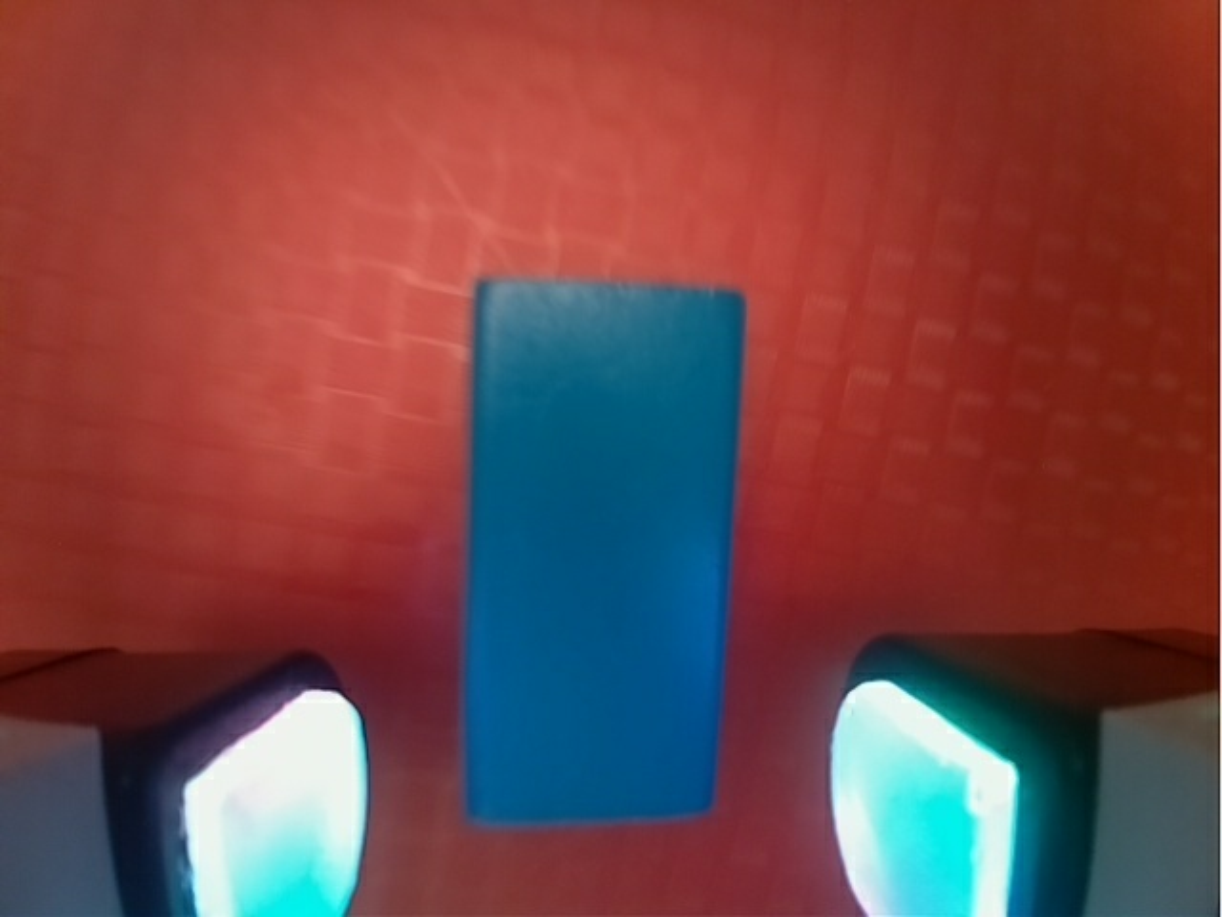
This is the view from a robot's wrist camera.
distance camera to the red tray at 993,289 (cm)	8.5
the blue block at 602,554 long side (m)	0.059
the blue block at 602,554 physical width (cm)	2.8
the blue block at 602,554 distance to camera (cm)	6.7
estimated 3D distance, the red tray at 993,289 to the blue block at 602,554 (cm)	6.8
